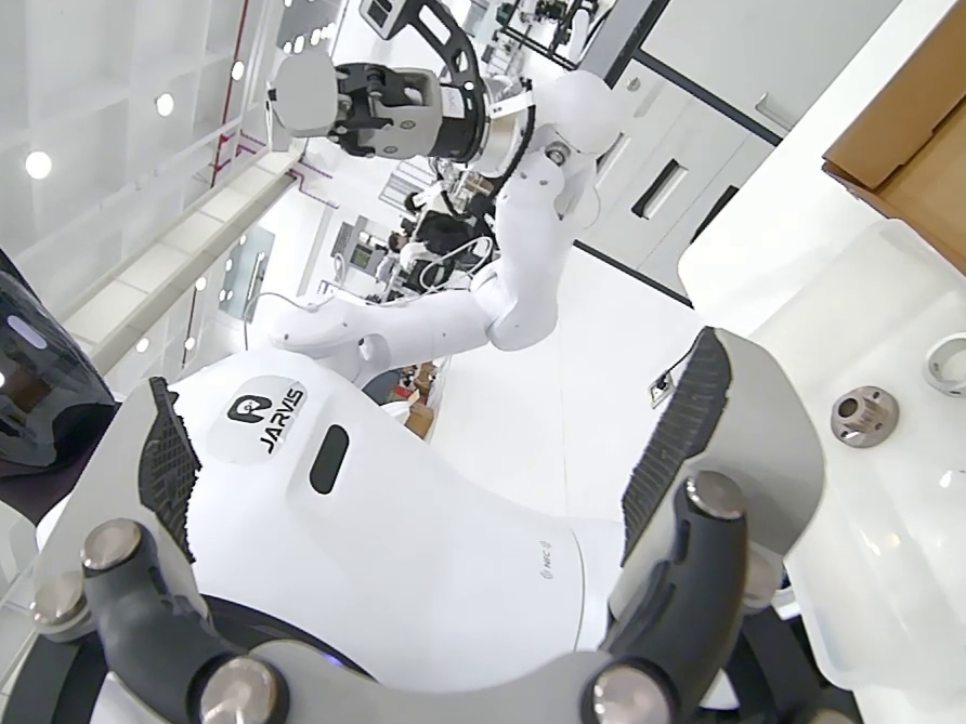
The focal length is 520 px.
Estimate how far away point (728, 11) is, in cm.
80.9
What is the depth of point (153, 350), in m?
5.574
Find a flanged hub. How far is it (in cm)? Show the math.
Location: (865, 416)
Opposite edges: (864, 386), (864, 448)
Apparent size = 448 - 386 = 62 px
Physical size ≈ 5.4 cm
Depth = focal length · physical size / apparent size = 520 · 5.4 / 62 = 45.3 cm
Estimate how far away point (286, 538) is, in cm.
37.0
